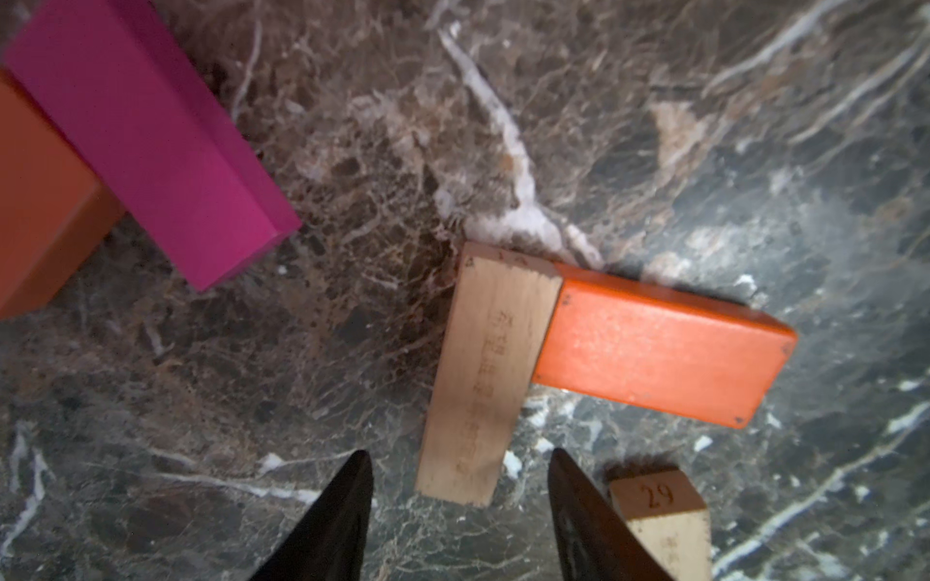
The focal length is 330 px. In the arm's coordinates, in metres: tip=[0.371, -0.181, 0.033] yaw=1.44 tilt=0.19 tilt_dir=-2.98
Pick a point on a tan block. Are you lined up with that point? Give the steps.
Tan block: pixel (487, 373)
Where the gripper would land: (458, 457)
Offset right in the image ~ 0.009 m
Offset up in the image ~ 0.027 m
Image right, in the arm's axes = (cos(yaw), sin(yaw)) = (cos(1.44), sin(1.44)) = (0.130, 0.991)
Image up, in the arm's axes = (-sin(yaw), cos(yaw)) = (-0.991, 0.130)
Move = offset right * image right + offset up * image up = 0.009 * (0.130, 0.991) + 0.027 * (-0.991, 0.130) = (-0.026, 0.012) m
Goal = tip + move = (0.371, -0.181) + (-0.026, 0.012) = (0.345, -0.169) m
Length of the move = sqrt((-0.026)**2 + 0.012**2) = 0.029 m
Lined up (within 0.02 m)? 0.029 >= 0.02, so no
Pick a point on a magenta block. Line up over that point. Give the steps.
Magenta block: pixel (146, 136)
Where the gripper would land: (458, 457)
Offset right in the image ~ -0.069 m
Offset up in the image ~ 0.085 m
Image right, in the arm's axes = (cos(yaw), sin(yaw)) = (cos(1.44), sin(1.44)) = (0.130, 0.991)
Image up, in the arm's axes = (-sin(yaw), cos(yaw)) = (-0.991, 0.130)
Move = offset right * image right + offset up * image up = -0.069 * (0.130, 0.991) + 0.085 * (-0.991, 0.130) = (-0.093, -0.057) m
Goal = tip + move = (0.371, -0.181) + (-0.093, -0.057) = (0.278, -0.238) m
Length of the move = sqrt((-0.093)**2 + (-0.057)**2) = 0.109 m
Lined up to begin with (within 0.02 m)? 0.109 >= 0.02, so no
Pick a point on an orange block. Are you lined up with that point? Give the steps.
Orange block: pixel (659, 346)
Where the gripper would land: (458, 457)
Offset right in the image ~ 0.053 m
Offset up in the image ~ 0.036 m
Image right, in the arm's axes = (cos(yaw), sin(yaw)) = (cos(1.44), sin(1.44)) = (0.130, 0.991)
Image up, in the arm's axes = (-sin(yaw), cos(yaw)) = (-0.991, 0.130)
Move = offset right * image right + offset up * image up = 0.053 * (0.130, 0.991) + 0.036 * (-0.991, 0.130) = (-0.029, 0.057) m
Goal = tip + move = (0.371, -0.181) + (-0.029, 0.057) = (0.342, -0.124) m
Length of the move = sqrt((-0.029)**2 + 0.057**2) = 0.064 m
Lined up (within 0.02 m)? 0.064 >= 0.02, so no
